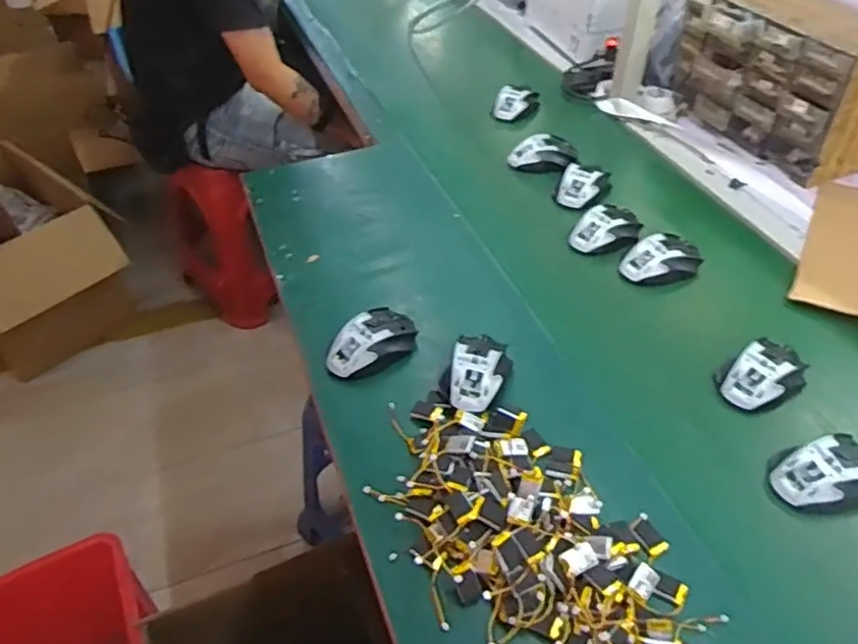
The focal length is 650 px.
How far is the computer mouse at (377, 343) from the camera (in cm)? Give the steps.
Opposite edges: (326, 370), (412, 320)
Actual size ≈ 12.0 cm
Size in pixels = √((412 - 326)² + (370 - 320)²) = 99 px
Distance = focal length · actual size / size in pixels = 650 · 12.0 / 99 = 78.8 cm
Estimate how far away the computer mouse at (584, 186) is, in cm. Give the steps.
Opposite edges: (556, 187), (609, 187)
Actual size ≈ 8.5 cm
Size in pixels = 609 - 556 = 53 px
Distance = focal length · actual size / size in pixels = 650 · 8.5 / 53 = 104.2 cm
